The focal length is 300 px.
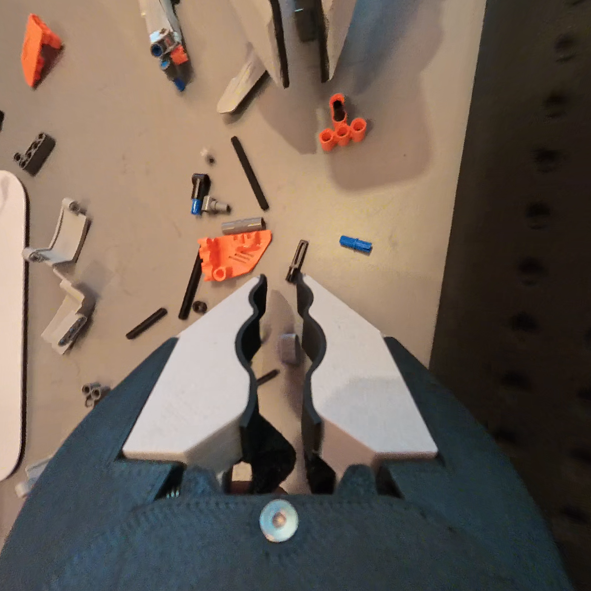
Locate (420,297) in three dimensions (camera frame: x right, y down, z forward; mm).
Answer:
(59, 2, 149)

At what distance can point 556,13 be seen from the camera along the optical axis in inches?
5.04

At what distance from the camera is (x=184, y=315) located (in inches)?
6.83

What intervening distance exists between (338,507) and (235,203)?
0.526 feet

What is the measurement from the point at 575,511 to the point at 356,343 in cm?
10.3

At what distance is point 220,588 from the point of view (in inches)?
1.56

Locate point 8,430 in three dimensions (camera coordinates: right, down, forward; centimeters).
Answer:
(-20.1, 9.5, 19.8)

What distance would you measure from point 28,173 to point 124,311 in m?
0.135

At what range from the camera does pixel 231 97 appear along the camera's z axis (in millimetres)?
175

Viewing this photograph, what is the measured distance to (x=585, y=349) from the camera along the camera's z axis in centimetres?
11.4

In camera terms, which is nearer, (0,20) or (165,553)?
(165,553)

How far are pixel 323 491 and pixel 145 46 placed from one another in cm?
28.9

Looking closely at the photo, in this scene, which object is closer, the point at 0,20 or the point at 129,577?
the point at 129,577

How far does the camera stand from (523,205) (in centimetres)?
12.4

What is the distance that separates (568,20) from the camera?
0.127 m

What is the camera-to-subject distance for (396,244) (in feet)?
0.504

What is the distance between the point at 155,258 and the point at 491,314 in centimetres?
17.8

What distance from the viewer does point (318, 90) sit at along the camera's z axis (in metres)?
0.171

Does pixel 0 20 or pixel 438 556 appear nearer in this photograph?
pixel 438 556

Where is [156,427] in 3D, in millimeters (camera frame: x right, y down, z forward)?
(-31, 30, 65)

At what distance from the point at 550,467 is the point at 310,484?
0.100 metres
